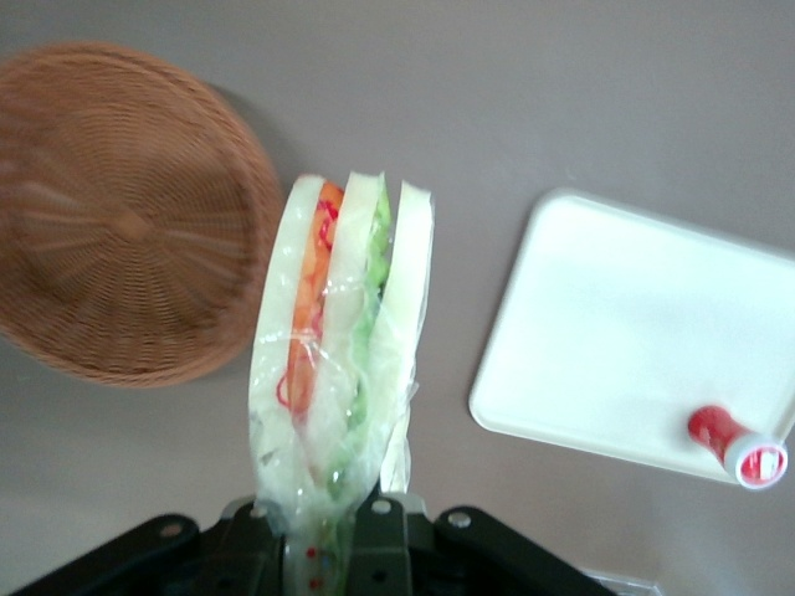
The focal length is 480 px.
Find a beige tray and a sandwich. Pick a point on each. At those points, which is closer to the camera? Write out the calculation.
Beige tray: at (634, 334), depth ≈ 51.8 cm
Sandwich: at (336, 347), depth ≈ 12.2 cm
Comparison: 12.2 < 51.8
Closer to the camera: sandwich
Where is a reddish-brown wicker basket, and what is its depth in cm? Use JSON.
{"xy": [123, 211], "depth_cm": 44.6}
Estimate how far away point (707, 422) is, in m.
0.533
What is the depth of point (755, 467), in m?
0.491
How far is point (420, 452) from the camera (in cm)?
55.0
